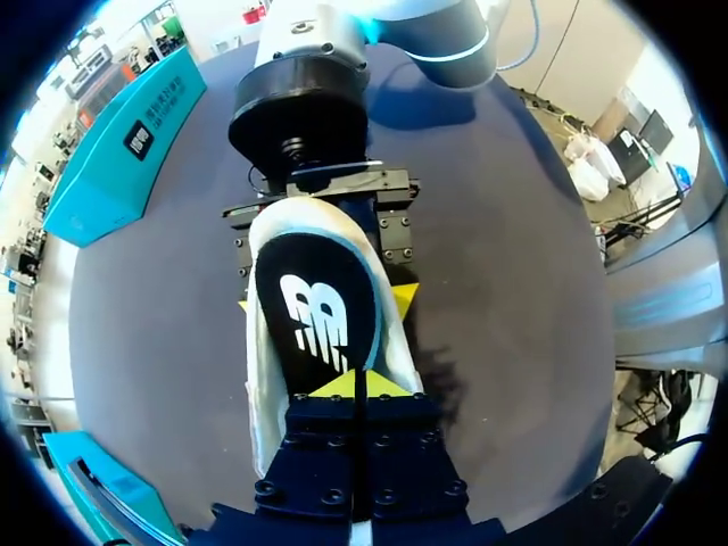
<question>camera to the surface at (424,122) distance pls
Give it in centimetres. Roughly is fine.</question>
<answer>26 centimetres.</answer>
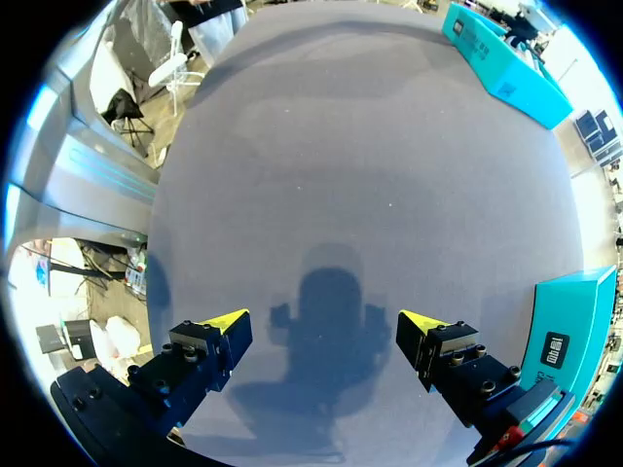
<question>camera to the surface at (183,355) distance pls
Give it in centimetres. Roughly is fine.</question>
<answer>6 centimetres.</answer>
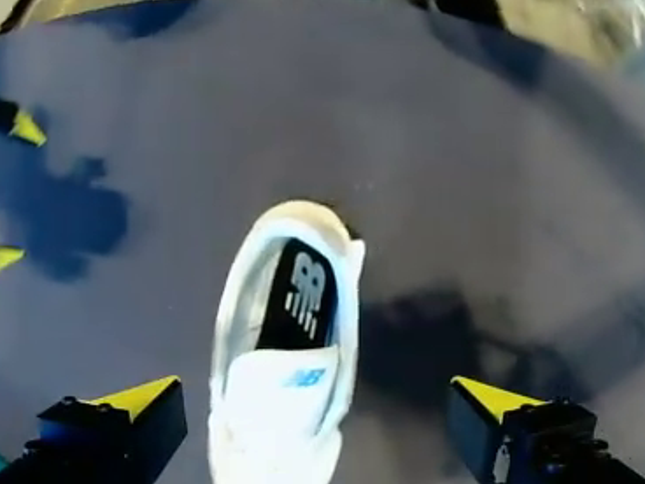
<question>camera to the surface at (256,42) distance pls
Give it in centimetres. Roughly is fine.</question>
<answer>35 centimetres.</answer>
